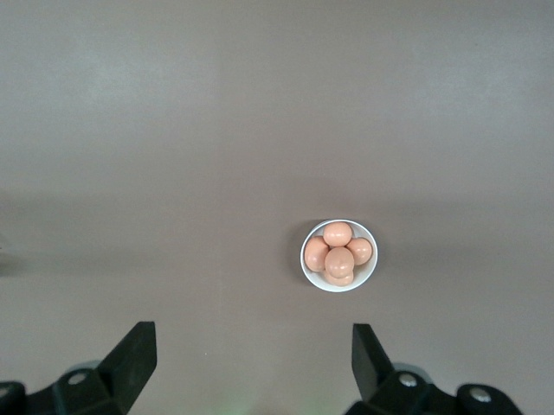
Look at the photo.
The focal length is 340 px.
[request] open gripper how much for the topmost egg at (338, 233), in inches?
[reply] 1.7 inches
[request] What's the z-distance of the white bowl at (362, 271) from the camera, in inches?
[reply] 20.7 inches
